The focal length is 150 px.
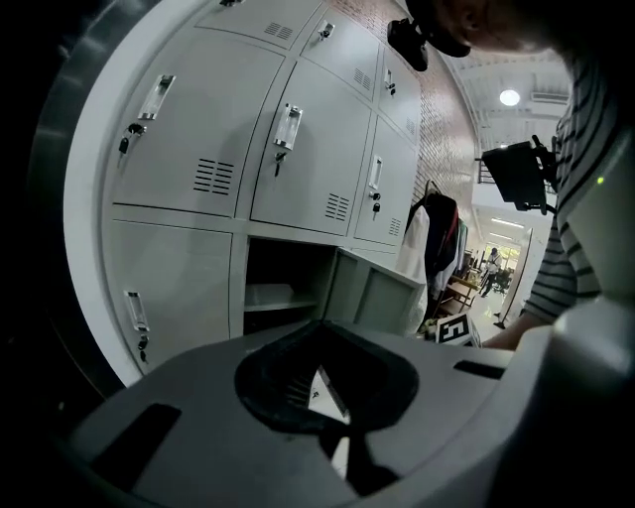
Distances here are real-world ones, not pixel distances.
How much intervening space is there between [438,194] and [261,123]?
4.341 ft

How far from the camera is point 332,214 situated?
14.85 inches

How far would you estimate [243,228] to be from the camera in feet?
0.915

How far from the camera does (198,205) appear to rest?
0.225m

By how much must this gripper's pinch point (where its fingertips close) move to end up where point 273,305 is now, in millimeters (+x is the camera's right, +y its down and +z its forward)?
(-142, 107, 310)

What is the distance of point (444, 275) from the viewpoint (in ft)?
3.383

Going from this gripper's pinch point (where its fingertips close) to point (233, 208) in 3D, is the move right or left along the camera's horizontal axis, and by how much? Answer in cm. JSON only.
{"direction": "left", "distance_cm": 17.0}

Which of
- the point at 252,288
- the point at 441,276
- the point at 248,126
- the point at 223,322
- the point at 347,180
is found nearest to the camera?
the point at 248,126

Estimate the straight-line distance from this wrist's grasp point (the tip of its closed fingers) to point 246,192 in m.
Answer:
0.269

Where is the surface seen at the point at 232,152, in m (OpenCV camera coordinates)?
(-0.160, -0.185, 0.227)

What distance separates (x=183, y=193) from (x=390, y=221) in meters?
0.588

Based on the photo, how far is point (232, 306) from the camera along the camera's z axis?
1.002 ft

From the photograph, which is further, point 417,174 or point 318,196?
point 417,174

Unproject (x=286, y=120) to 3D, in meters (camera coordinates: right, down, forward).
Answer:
(-0.068, -0.277, 0.255)

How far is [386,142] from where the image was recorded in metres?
0.408

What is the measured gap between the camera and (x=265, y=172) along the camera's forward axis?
269 mm

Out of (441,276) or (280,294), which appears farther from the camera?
(441,276)

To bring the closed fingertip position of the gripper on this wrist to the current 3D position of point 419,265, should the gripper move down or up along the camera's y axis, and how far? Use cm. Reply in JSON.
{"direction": "down", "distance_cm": 4.7}

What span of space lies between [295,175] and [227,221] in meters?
0.169

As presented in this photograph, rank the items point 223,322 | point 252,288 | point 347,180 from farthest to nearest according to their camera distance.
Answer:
point 252,288 → point 347,180 → point 223,322

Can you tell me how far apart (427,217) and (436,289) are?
631 millimetres

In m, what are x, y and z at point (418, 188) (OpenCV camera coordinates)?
(1.034, -0.655, 1.320)

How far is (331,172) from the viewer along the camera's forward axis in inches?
13.49

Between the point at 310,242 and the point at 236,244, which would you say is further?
the point at 310,242

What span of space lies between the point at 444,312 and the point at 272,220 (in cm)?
198.0

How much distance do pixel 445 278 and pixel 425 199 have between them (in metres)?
0.687

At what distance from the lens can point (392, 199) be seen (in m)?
0.487
